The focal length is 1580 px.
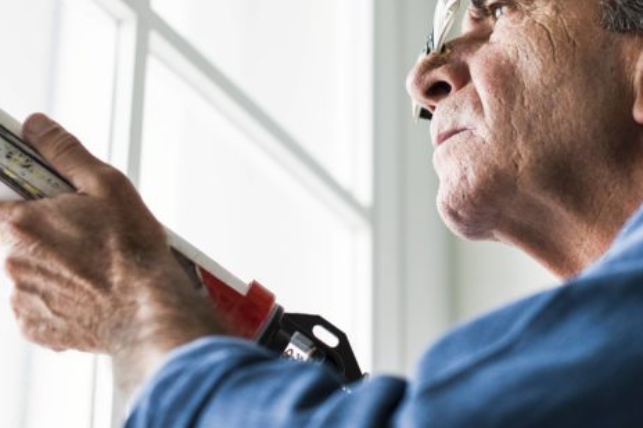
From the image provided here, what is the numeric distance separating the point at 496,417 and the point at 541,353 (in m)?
0.04

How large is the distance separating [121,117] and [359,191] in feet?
1.92

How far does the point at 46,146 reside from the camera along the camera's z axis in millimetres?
1032

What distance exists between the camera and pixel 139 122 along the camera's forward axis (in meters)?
1.51

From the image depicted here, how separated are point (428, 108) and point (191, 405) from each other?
567 millimetres

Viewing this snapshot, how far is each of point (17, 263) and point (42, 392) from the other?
449 mm

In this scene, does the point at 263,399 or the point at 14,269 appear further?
the point at 14,269

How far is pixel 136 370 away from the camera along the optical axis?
927mm

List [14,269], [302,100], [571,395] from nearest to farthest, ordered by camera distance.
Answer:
[571,395] < [14,269] < [302,100]

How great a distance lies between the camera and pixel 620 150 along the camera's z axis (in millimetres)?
1272

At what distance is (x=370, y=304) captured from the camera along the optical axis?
196 cm

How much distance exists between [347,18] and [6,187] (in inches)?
46.4

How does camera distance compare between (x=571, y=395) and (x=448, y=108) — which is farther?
(x=448, y=108)

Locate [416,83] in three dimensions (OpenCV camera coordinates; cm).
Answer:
(8, -11, 137)

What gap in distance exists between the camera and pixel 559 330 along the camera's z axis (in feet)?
2.80

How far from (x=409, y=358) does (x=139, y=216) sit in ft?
3.39

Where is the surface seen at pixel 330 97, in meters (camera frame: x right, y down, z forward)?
(0.01, -0.15, 2.09)

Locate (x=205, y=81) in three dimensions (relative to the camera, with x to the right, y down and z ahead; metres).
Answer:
(-0.12, -0.14, 1.69)

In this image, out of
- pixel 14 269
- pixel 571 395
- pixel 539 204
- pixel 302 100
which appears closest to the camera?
pixel 571 395

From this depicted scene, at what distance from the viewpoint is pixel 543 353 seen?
843mm

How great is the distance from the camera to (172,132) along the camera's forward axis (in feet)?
5.51

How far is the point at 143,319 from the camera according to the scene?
949 mm
